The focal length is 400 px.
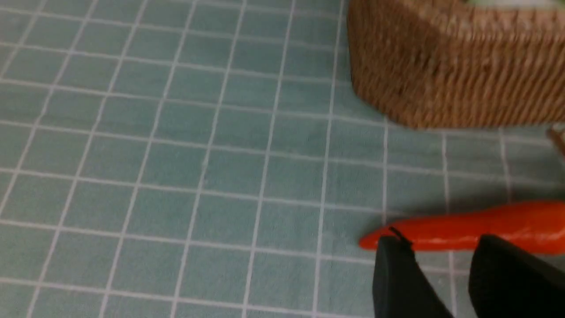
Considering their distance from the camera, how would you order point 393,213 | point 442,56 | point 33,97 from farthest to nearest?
point 33,97 > point 393,213 > point 442,56

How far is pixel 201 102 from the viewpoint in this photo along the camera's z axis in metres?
0.32

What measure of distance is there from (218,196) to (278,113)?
0.267 ft

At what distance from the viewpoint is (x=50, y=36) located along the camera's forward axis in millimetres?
347

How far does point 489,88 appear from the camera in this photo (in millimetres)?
274

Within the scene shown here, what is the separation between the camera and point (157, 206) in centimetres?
28.8

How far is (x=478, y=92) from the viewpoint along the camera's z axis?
0.909 feet

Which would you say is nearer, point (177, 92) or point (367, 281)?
point (367, 281)

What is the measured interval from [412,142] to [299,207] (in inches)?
4.01

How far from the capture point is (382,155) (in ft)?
0.99

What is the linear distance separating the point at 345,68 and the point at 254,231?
0.16 metres

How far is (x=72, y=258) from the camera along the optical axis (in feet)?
0.90

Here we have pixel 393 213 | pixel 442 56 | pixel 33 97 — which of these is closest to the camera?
pixel 442 56

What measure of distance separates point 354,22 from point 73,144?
237mm

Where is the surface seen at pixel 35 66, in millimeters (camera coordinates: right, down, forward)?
(-209, -81, 334)

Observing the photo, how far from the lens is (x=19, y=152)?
0.30 m

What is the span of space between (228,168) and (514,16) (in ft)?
0.68

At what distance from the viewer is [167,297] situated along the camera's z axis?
26.4 cm

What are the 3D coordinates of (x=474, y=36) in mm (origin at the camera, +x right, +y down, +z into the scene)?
(112, -75, 237)

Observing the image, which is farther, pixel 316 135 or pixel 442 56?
pixel 316 135

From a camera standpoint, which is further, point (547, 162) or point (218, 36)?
point (218, 36)

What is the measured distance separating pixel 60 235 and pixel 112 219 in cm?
3.6

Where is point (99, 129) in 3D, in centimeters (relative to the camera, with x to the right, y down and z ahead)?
(-14.5, -2.7, 31.2)
